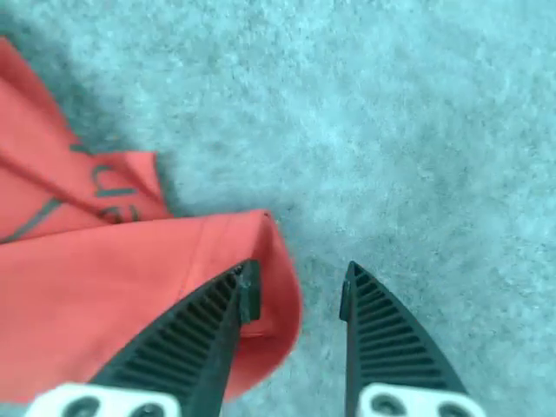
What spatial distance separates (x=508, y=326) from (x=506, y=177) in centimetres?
6.9

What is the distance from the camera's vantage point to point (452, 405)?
7.3 cm

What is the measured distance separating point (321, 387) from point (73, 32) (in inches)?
6.54

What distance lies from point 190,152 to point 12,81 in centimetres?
6.0

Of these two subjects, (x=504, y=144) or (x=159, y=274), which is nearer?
(x=159, y=274)

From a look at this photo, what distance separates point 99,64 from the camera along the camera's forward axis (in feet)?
0.46

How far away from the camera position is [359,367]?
8.6 centimetres

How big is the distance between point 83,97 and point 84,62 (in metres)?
0.01

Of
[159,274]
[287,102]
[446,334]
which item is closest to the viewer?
[159,274]

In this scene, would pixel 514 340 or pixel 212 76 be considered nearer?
pixel 212 76

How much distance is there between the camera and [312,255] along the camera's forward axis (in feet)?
0.53

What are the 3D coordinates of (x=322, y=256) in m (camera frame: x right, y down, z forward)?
(0.015, 0.020, 0.162)

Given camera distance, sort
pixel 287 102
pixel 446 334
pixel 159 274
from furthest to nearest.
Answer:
pixel 446 334, pixel 287 102, pixel 159 274

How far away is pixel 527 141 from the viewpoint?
0.18 m

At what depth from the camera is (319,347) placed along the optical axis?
6.46 inches

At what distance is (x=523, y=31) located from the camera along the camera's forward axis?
6.94 inches

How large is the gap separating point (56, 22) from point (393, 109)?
0.428ft

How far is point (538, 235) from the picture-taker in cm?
18.3

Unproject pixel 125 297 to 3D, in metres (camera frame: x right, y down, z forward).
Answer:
(-0.055, 0.030, 0.134)

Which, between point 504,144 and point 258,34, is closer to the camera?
point 258,34

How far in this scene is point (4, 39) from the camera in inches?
5.00

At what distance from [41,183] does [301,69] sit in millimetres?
102

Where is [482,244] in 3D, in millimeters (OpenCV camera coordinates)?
(88, 16, 177)
